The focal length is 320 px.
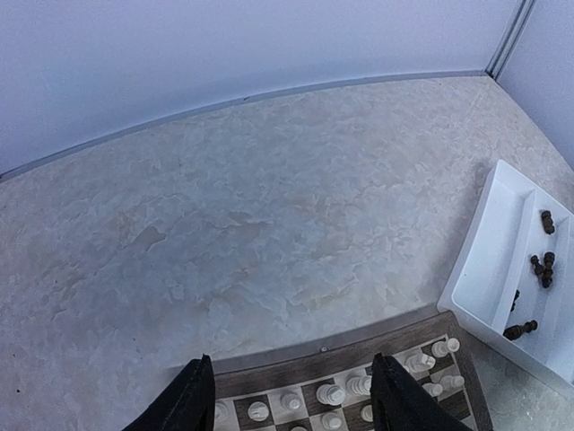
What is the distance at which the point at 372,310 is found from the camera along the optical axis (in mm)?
319

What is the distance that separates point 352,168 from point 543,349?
351 millimetres

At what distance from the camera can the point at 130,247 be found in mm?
341

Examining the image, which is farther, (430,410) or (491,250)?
(491,250)

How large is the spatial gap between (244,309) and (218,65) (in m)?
0.357

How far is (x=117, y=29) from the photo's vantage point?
1.059 ft

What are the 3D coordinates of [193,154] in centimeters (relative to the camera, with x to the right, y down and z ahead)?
(-13.1, -8.4, 41.9)

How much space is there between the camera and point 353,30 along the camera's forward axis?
46.6 centimetres

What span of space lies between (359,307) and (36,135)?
0.532 metres

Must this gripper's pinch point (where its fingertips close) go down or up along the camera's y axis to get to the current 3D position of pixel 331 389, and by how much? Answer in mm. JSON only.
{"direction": "down", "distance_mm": 100}

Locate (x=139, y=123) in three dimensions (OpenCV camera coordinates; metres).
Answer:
(-0.245, -0.152, 0.469)

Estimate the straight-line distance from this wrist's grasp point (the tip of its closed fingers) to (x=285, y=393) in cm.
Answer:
18.9

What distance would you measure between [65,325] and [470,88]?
808 millimetres

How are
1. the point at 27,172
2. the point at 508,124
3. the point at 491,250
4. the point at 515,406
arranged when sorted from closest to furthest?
the point at 515,406, the point at 491,250, the point at 27,172, the point at 508,124

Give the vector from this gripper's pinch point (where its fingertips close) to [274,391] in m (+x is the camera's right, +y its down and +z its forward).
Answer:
(-0.013, 0.103, 0.157)

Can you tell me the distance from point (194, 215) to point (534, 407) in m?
0.486

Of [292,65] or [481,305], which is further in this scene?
[292,65]

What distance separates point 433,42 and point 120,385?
75.9cm

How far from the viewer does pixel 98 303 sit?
30.3cm

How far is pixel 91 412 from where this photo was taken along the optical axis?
0.239m

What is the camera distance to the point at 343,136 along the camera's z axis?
451 millimetres

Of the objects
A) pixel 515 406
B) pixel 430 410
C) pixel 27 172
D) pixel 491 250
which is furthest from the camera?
pixel 27 172

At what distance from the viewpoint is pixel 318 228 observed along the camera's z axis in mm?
368

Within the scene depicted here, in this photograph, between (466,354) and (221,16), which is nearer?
(466,354)

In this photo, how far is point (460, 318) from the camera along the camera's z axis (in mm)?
298

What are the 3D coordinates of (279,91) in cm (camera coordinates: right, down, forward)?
(-1.5, -21.7, 52.3)

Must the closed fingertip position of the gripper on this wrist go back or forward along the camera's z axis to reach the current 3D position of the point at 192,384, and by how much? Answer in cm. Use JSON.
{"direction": "back", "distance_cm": 1.9}
